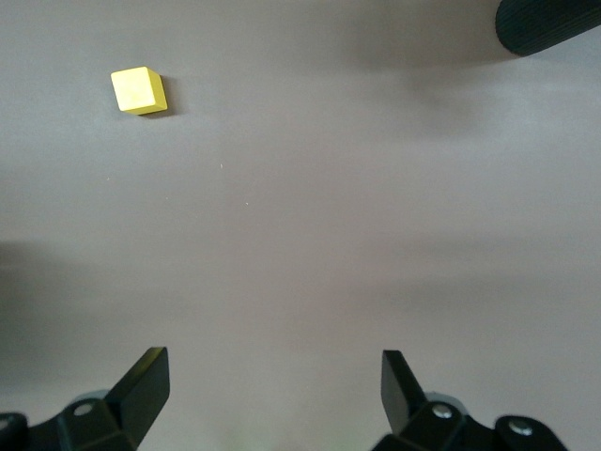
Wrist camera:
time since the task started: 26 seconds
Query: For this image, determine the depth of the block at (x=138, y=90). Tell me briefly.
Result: The range from the camera to the block at (x=138, y=90) is 47.4 cm.
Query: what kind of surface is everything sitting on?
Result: it's a plain, smooth grey surface with some soft shadows on it.
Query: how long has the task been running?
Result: 26 seconds
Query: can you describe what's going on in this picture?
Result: a small yellow block sits on a mostly empty grey surface, toward the upper left. the two black fingers of a gripper reach in from the bottom, and part of a dark, rounded object pokes in at the top right corner.
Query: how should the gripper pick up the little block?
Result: open the jaws and gently pinch opposite sides
